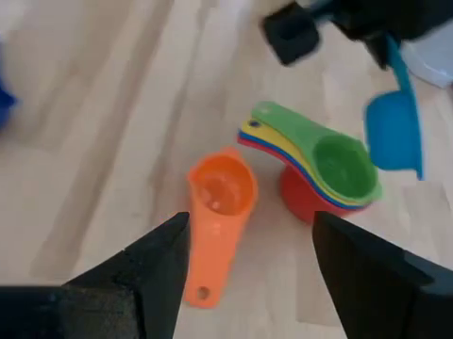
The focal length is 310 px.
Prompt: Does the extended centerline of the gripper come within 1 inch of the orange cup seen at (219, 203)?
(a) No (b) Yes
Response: (a)

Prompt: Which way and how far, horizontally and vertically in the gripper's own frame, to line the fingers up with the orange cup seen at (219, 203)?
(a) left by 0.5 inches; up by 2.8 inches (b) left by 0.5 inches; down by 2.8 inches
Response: (b)

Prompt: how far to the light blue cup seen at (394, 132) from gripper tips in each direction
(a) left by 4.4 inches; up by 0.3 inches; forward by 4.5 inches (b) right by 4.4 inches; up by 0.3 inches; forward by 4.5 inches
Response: (b)

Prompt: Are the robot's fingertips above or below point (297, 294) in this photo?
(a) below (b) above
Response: (b)

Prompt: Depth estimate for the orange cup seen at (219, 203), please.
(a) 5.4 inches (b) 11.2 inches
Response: (b)

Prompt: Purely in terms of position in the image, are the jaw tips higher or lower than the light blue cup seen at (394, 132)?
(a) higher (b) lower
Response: (b)

